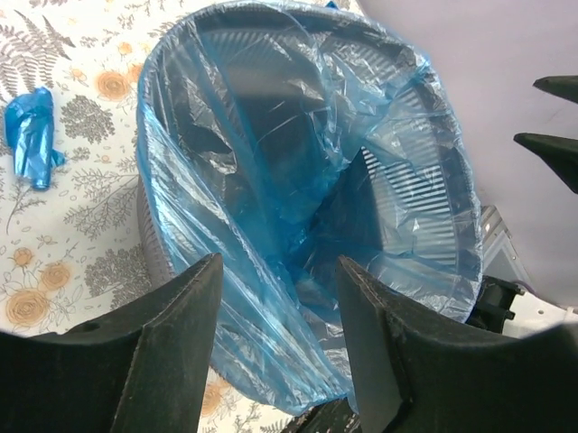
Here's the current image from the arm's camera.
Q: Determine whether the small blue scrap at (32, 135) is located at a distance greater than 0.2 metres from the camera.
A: Yes.
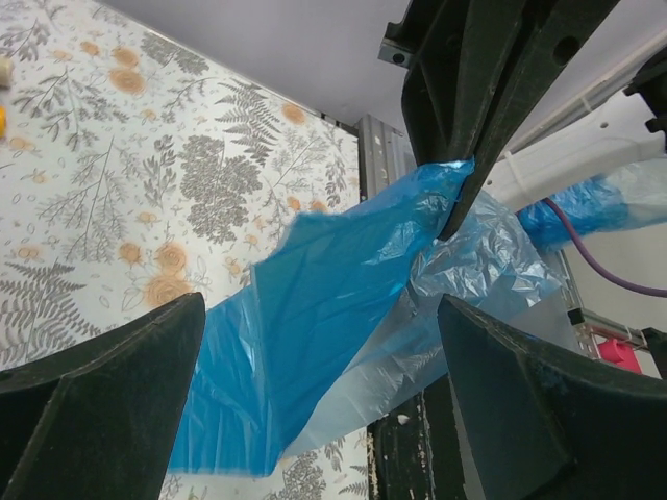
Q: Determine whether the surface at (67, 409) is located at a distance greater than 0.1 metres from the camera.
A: No.
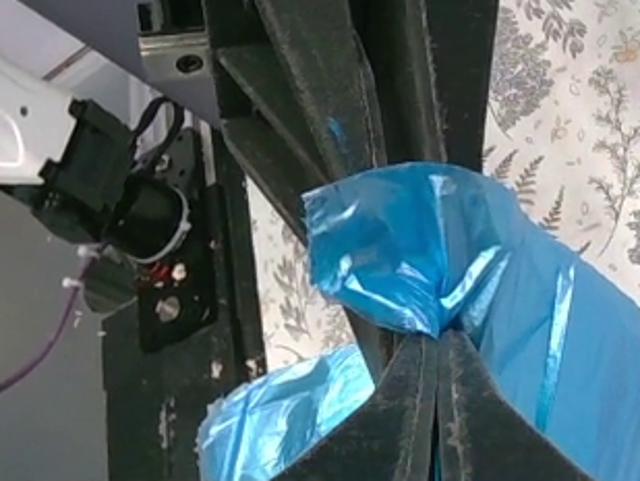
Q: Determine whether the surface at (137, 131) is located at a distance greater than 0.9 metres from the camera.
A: No.
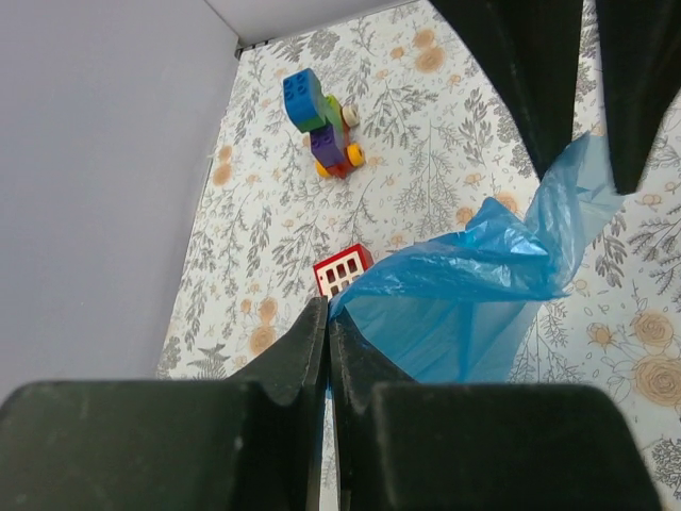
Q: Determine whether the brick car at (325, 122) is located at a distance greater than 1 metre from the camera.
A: No.
